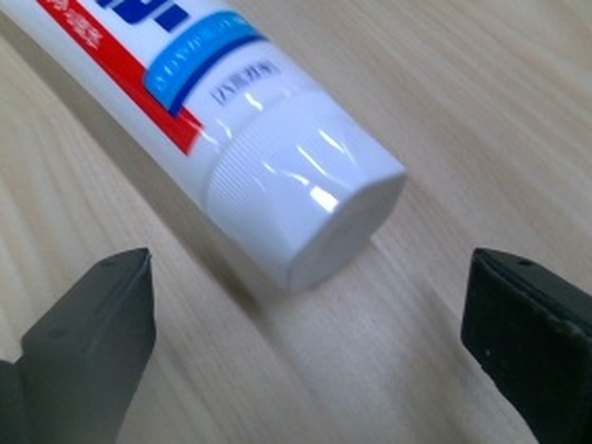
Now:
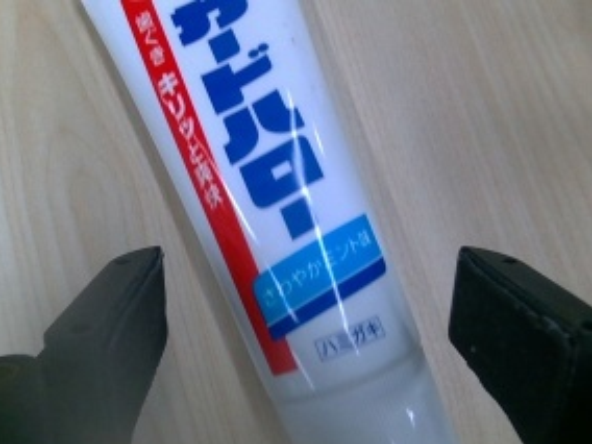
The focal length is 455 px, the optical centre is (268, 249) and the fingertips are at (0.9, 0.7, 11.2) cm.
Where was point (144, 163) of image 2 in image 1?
[50, 94]
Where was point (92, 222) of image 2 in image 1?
[8, 153]
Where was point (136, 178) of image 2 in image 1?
[45, 108]
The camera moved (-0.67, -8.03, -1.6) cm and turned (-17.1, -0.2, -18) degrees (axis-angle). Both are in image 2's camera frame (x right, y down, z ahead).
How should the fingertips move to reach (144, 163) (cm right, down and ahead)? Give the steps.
Match in image 1: (50, 94)
Lens distortion: small
Without the rotation = (50, 94) rotated by (17.1, 0.2, 18) degrees = (103, -155)
Disparity in y = -155 - 163 = -318 px
Pixels from centre = -155 - 249 = -404 px
Depth = (focal length * move down - pixels from centre * move ahead) / disparity = (455 * (-8.03) - (-404) * (-1.6)) / (-318) = (-3653.65 - 646.4) / (-318) = -4300.05 / (-318) = 13.5 cm
Right of the camera = (x - centre x) * depth / focal length = (144 - 268) * 13.5 / 455 = -3.7 cm
Down from the camera = (y - centre y) * depth / focal length = (163 - 249) * 13.5 / 455 = -2.6 cm
Offset = (right, down, depth) - fingertips = (-3.7, -2.6, 13.5) - (0.9, 0.7, 11.2) = (-4.6, -3.3, 2.3) cm
Between the fingers? no
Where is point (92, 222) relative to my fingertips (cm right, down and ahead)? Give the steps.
Match in image 1: (8, 153)
Lens distortion: small
Without the rotation = (8, 153) rotated by (17.1, 0.2, 18) degrees = (43, -93)
Disparity in y = -93 - 222 = -315 px
Pixels from centre = -93 - 249 = -342 px
Depth = (focal length * move down - pixels from centre * move ahead) / disparity = (455 * (-8.03) - (-342) * (-1.6)) / (-315) = (-3653.65 - 547.2) / (-315) = -4200.85 / (-315) = 13.3 cm
Right of the camera = (x - centre x) * depth / focal length = (92 - 268) * 13.3 / 455 = -5.1 cm
Down from the camera = (y - centre y) * depth / focal length = (222 - 249) * 13.3 / 455 = -0.8 cm
Offset = (right, down, depth) - fingertips = (-5.1, -0.8, 13.3) - (0.9, 0.7, 11.2) = (-6.0, -1.5, 2.1) cm
Between the fingers? no
